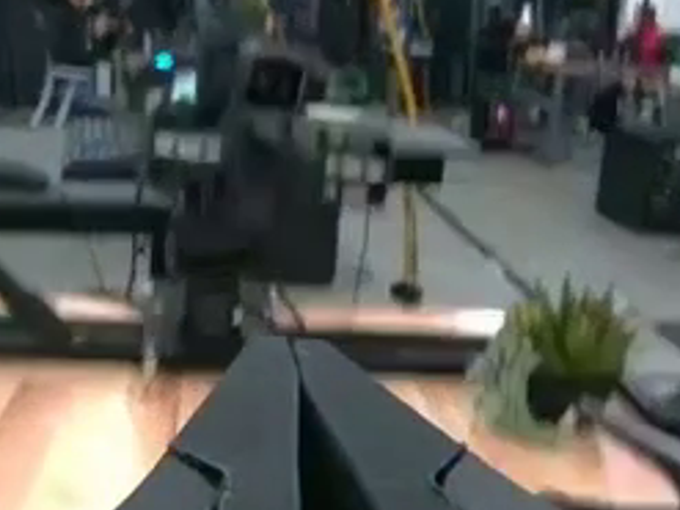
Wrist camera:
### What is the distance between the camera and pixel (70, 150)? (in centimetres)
134.3 cm.

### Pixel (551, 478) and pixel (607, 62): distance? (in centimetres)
527.1 cm.

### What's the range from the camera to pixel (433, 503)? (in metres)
0.068 m.

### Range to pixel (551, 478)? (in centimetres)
67.6 cm.

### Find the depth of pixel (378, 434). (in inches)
3.2 in.

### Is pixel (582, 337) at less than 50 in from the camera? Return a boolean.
True

